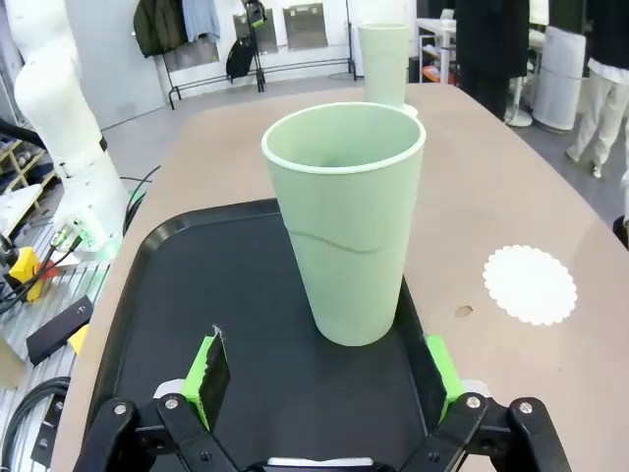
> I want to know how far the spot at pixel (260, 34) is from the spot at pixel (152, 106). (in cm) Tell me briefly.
My estimate is 145 cm.
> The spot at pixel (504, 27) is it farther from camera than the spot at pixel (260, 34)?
no
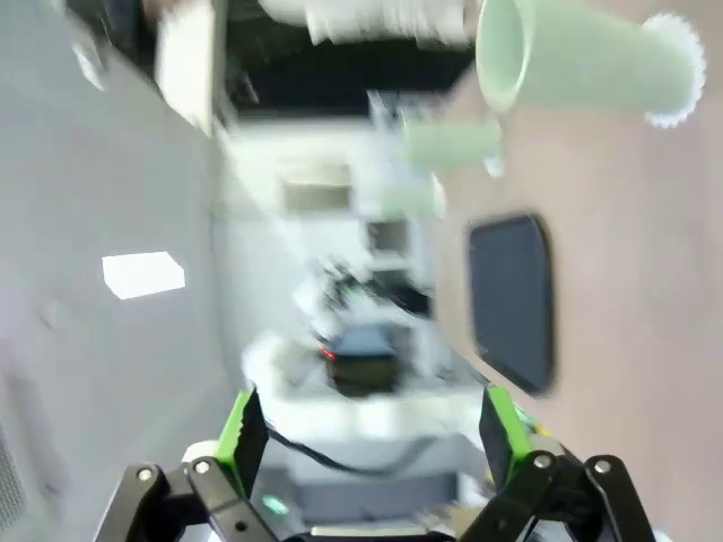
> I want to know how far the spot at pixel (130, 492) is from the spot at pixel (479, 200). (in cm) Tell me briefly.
My estimate is 76 cm.
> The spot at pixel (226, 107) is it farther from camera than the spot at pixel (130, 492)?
yes
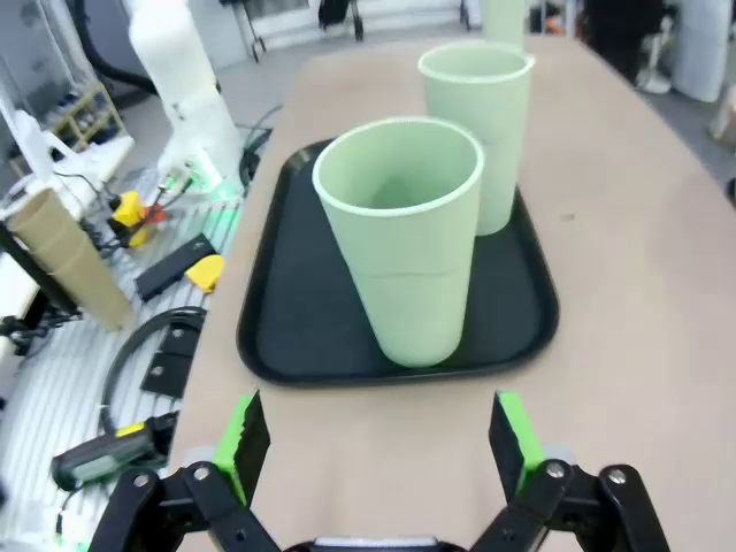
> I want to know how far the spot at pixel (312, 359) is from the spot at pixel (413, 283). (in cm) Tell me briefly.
My estimate is 14 cm.
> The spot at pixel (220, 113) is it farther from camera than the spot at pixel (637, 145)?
yes
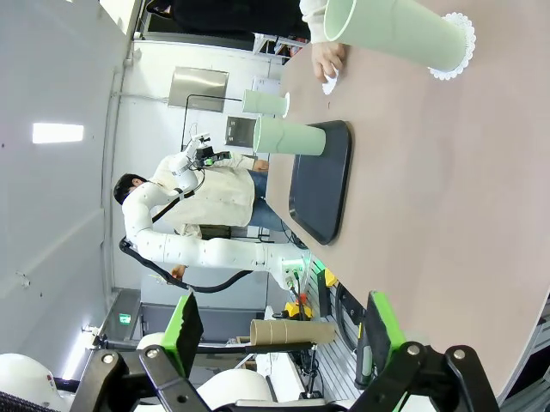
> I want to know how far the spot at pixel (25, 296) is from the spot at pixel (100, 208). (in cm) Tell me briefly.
My estimate is 197 cm.
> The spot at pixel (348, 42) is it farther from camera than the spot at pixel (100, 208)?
no
